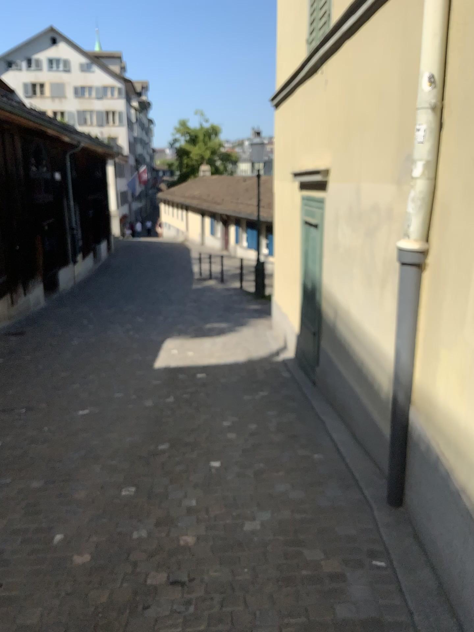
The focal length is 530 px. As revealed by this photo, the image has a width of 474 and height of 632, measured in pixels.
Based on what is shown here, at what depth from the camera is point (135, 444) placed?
13.3 ft

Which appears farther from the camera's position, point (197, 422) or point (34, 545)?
point (197, 422)

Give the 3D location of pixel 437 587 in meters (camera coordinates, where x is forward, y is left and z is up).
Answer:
(2.13, -0.80, -1.10)

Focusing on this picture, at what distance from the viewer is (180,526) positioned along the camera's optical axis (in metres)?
2.80

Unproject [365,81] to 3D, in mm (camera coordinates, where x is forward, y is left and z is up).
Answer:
(3598, -862, 1574)

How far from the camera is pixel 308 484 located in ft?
10.6

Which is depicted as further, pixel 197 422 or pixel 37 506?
pixel 197 422

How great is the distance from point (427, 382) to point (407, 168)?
3.73 ft

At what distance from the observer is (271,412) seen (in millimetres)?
4699

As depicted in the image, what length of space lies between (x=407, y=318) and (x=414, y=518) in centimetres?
96

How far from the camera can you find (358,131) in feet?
12.4

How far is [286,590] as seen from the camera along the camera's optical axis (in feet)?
7.34

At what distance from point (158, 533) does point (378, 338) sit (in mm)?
1701

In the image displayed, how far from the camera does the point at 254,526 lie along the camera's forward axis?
9.09ft

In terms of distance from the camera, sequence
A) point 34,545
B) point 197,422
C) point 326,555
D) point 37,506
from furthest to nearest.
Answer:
point 197,422, point 37,506, point 34,545, point 326,555

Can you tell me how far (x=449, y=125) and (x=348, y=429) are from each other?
2.36 m

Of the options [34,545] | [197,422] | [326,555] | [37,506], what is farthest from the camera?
[197,422]

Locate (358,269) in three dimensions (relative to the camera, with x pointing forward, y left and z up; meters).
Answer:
(3.75, -0.85, 0.32)

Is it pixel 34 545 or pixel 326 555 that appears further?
pixel 34 545

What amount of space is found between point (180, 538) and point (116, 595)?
484 millimetres

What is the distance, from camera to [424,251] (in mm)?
2549

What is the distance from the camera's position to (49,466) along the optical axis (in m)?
3.73

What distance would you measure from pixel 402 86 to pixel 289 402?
2.98m
